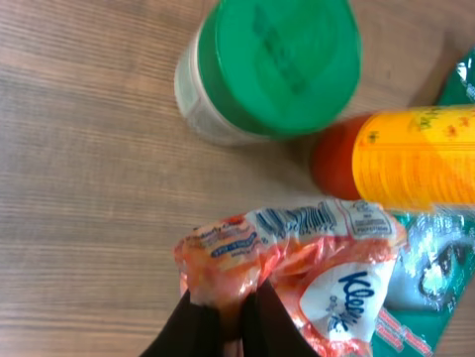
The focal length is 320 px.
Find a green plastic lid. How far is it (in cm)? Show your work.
Pixel: (280, 50)
Edge pixels: (199, 68), (359, 68)
Size in pixels = 359 - 199 = 160 px
Actual size ≈ 6.6 cm
Distance from the camera = focal length · actual size / size in pixels = 320 · 6.6 / 160 = 13.2 cm
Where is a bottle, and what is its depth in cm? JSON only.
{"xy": [449, 159], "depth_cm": 13.8}
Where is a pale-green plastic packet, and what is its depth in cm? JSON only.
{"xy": [451, 239], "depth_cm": 26.2}
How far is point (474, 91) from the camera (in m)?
0.260
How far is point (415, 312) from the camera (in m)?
0.258
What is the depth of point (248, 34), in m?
0.120
